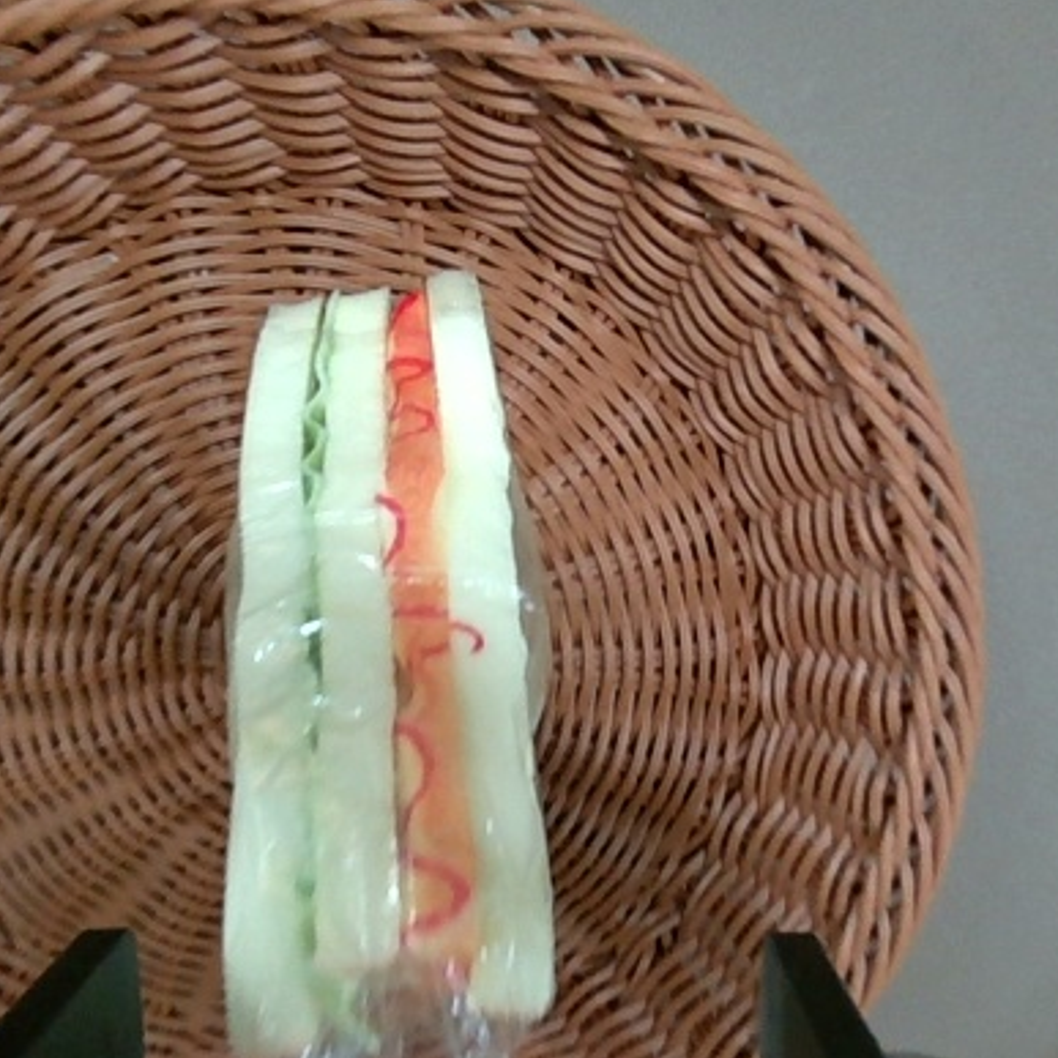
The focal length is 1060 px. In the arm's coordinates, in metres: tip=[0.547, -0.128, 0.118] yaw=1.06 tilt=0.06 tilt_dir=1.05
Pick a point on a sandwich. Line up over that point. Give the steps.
Sandwich: pixel (384, 679)
Spot straight below the gripper: (459, 949)
Error right in the image ≈ -0.010 m
Error up in the image ≈ 0.040 m
Image right, in the arm's axes = (cos(yaw), sin(yaw)) = (cos(1.06), sin(1.06)) = (0.489, 0.872)
Image up, in the arm's axes = (-sin(yaw), cos(yaw)) = (-0.872, 0.489)
Move = error right × image right + error up × image up = -0.010 × (0.489, 0.872) + 0.040 × (-0.872, 0.489) = (-0.040, 0.011) m
Target = tip + move = (0.547, -0.128) + (-0.040, 0.011) = (0.507, -0.117) m
Length of the move = √((-0.040)² + 0.011²) = 0.041 m
Already lined up (within 0.02 m)? 0.041 ≥ 0.02, so no
